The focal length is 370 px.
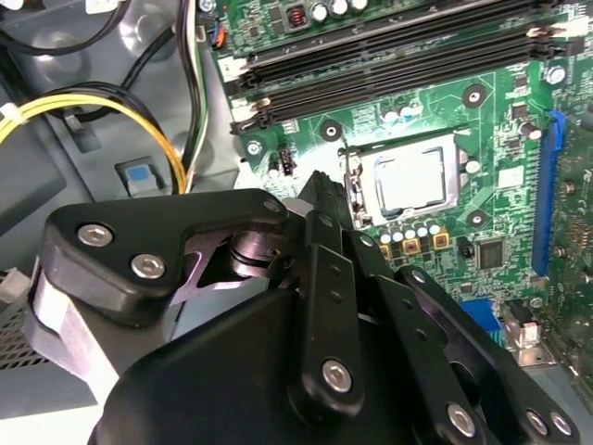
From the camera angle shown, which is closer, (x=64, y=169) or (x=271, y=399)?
(x=271, y=399)

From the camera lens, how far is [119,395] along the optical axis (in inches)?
2.07

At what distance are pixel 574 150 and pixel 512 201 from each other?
48mm

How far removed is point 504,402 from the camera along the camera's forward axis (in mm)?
84

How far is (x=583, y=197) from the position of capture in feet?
0.574

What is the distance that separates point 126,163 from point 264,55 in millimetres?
113

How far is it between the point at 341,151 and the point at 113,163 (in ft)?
0.455

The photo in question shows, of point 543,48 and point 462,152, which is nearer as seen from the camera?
point 543,48

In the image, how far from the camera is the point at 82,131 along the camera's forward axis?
0.703 ft

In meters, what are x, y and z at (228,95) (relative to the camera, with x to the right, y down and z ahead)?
(-0.032, -0.059, 0.173)

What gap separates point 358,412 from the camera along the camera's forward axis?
0.200 feet

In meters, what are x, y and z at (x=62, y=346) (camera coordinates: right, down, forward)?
(-0.049, 0.027, 0.077)

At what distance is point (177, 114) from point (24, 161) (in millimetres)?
82

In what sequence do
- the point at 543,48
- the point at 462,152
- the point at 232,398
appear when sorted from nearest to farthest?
1. the point at 232,398
2. the point at 543,48
3. the point at 462,152

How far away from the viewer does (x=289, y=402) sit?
0.063m

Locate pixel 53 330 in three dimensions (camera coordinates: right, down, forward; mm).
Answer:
(-52, 23, 77)

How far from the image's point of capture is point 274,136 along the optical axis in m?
0.203

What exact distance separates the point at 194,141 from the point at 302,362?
0.156 m

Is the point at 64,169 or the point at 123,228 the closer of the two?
the point at 123,228

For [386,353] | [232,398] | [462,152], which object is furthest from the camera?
[462,152]

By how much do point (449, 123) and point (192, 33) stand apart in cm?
13.8

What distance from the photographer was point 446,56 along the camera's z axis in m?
0.175

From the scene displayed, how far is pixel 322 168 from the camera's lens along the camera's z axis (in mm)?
210
